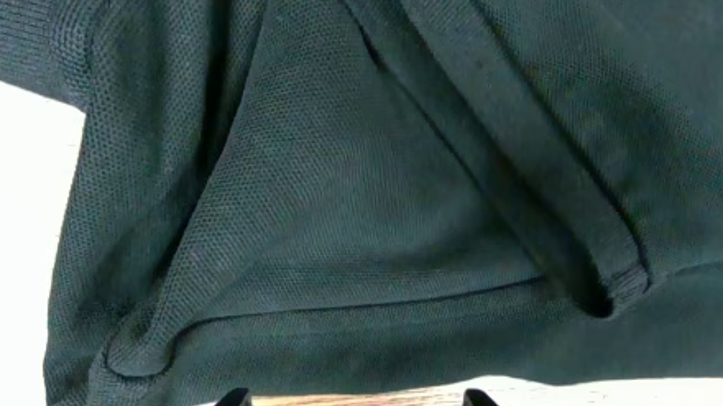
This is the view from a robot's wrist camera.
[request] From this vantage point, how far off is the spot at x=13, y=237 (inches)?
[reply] 4.8
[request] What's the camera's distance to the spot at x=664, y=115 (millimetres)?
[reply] 147
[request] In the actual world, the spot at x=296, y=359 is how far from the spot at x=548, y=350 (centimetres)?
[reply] 7.9
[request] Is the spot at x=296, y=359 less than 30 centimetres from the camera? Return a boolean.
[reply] True
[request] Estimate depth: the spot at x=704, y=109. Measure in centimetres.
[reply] 16.6
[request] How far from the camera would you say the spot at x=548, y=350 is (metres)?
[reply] 0.165
